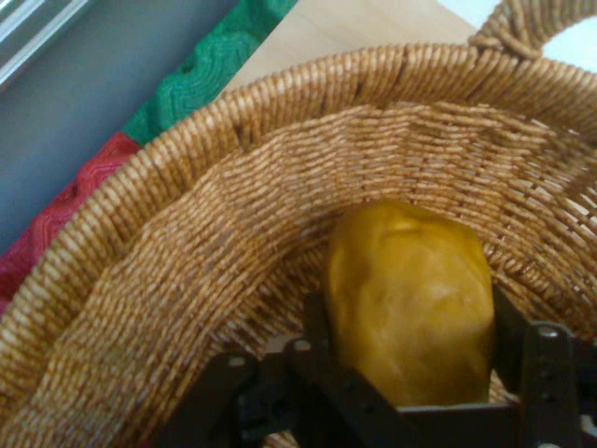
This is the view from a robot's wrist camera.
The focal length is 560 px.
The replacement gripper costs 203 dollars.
Operator: What distance separates the spot at (299, 146) from the camera? In cm, please.
Robot: About 20.2 cm.
Operator: Looking at this photo, what's the depth of the spot at (76, 414)? In cm, please.
Robot: I'd estimate 18.2 cm.
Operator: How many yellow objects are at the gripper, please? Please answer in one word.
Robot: One
Operator: What's the camera's distance to the spot at (512, 165)? In cm, please.
Robot: 21.9 cm or so.
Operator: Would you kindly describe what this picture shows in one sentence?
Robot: A black robotic gripper is at a smooth, mustard-yellow, rounded object in a brown woven basket, with red and green fabric visible beside it.
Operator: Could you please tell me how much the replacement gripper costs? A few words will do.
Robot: 203 dollars
Operator: what depth is the yellowish potato near (409, 298) at
In cm, please.
Robot: About 15.5 cm from the camera.
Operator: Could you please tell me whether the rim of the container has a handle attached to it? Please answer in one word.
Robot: Yes
